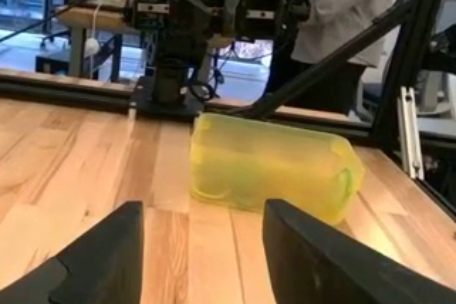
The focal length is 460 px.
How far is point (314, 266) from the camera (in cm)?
7.9
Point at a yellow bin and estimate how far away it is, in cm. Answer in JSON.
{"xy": [235, 183], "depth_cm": 50.3}
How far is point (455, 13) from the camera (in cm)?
236.4
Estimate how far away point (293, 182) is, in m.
0.49
